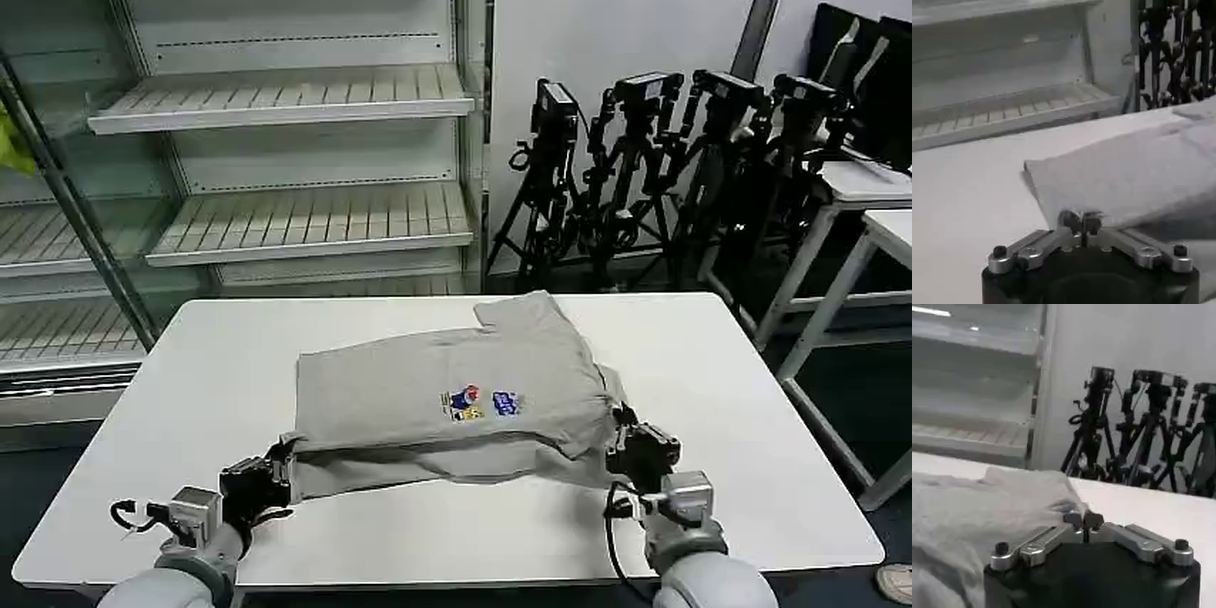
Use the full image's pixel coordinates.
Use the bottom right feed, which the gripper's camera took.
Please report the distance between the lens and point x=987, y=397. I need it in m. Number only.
1.326

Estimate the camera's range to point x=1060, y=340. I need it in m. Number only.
1.436

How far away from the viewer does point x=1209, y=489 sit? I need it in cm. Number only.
114.7

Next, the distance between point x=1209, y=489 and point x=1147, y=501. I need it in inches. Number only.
29.2

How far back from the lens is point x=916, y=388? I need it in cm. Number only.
130.6

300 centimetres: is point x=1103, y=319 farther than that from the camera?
No.

